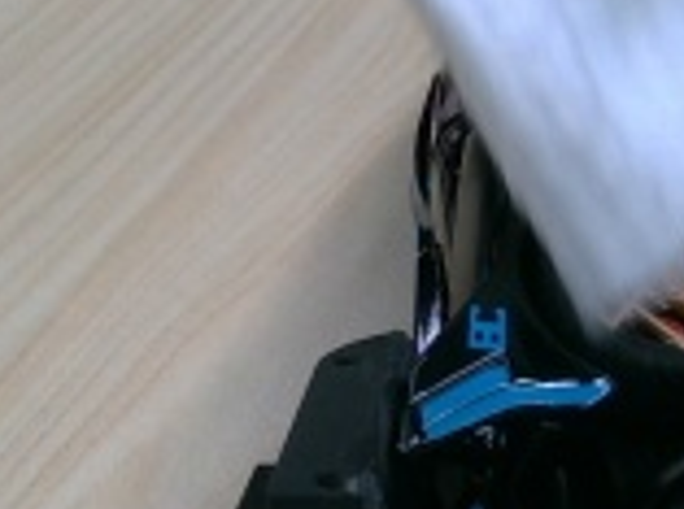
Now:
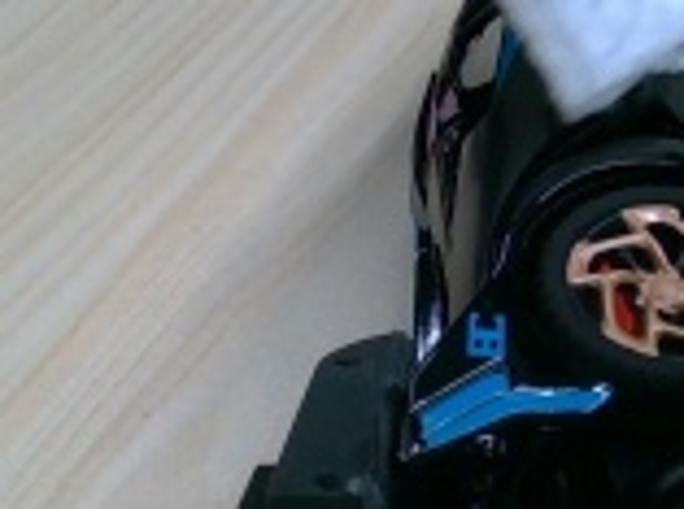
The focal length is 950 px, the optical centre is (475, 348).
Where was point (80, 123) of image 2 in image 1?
[35, 146]
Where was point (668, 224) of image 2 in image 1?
moved
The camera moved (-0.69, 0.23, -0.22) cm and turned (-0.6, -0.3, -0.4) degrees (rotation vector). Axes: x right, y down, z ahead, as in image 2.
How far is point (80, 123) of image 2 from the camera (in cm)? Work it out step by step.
Match in image 1: (35, 146)
Lens distortion: small
Corrected for the turn = (35, 146) rotated by (0.6, 0.3, 0.4) degrees = (41, 133)
Disparity in x = 41 − 80 = -39 px
Pixels from centre = 41 − 475 = -434 px
Depth = (focal length × move right − pixels from centre × move ahead) ÷ disparity = (950 × (-0.69) − (-434) × (-0.22)) ÷ (-39) = (-655.5 − 95.48) ÷ (-39) = -750.98 ÷ (-39) = 19.3 cm
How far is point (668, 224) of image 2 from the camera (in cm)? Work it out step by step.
Match in image 1: it moved, so can't triangulate
Estimated depth ≈ 8.3 cm
